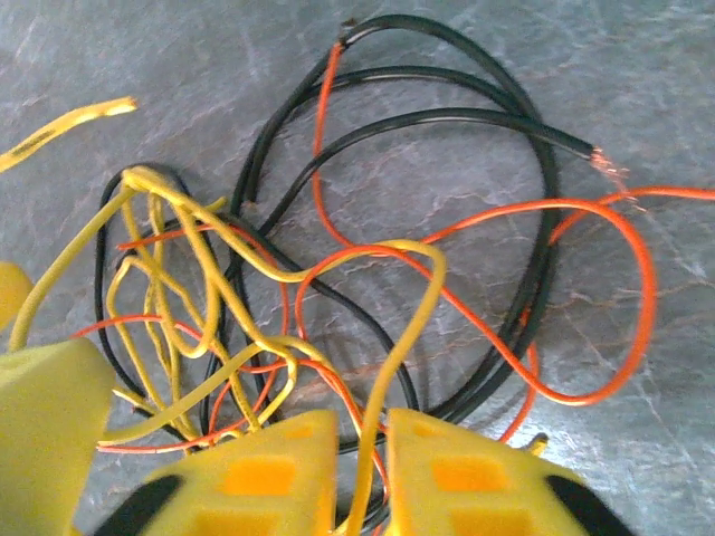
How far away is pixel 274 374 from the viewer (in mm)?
157

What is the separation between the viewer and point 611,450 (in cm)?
11.1

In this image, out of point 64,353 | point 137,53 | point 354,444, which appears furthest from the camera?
point 137,53

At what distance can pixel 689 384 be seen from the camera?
10.1 centimetres

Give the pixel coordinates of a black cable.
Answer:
(550,223)

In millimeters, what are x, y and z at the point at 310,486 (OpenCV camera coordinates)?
(-7, 32, 62)

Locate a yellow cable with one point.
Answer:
[381,383]

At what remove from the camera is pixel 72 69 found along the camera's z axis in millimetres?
199

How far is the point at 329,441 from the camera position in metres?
0.076

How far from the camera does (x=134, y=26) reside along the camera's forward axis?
0.177 meters

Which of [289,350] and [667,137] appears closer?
[667,137]

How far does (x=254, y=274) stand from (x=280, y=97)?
0.205 ft

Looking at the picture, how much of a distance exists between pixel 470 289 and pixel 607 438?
0.051 meters

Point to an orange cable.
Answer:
[648,295]

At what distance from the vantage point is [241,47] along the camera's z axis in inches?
5.98

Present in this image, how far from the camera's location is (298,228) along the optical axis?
0.149 metres

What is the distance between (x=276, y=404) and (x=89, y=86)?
0.164 m

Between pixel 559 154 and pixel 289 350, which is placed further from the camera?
pixel 289 350

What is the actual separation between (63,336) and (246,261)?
13.9 cm

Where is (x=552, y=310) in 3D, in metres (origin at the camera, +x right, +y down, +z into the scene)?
(0.050, 0.012, 0.114)
